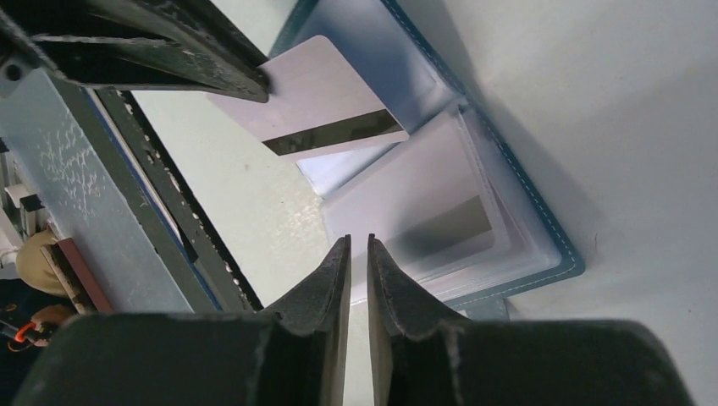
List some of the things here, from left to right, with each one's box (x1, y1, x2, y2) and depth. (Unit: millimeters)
1. beige round object: [15, 229, 69, 298]; 702 mm
2. blue card wallet: [270, 0, 585, 310]; 131 mm

